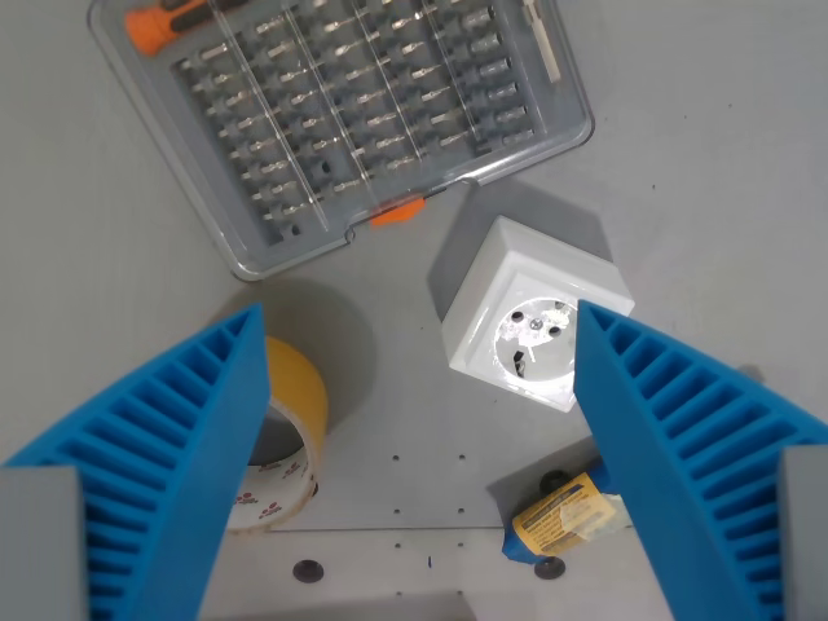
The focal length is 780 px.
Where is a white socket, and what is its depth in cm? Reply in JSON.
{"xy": [510, 324], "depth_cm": 35.2}
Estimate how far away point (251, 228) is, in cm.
34.6
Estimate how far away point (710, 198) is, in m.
0.36
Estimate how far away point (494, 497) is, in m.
0.44
